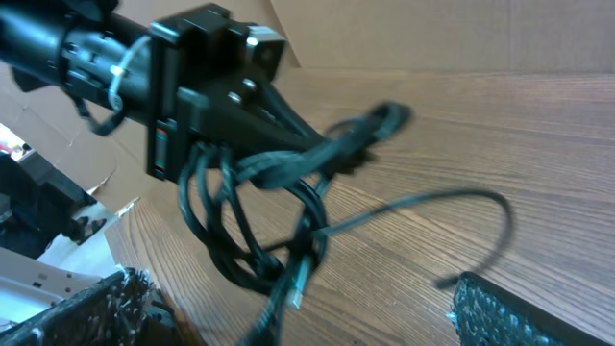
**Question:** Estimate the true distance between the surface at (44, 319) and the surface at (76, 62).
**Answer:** about 6.2 inches

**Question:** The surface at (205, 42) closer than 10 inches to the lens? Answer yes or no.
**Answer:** yes

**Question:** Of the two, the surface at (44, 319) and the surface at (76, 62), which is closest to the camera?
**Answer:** the surface at (44, 319)

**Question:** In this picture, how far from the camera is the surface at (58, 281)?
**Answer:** about 13.6 inches

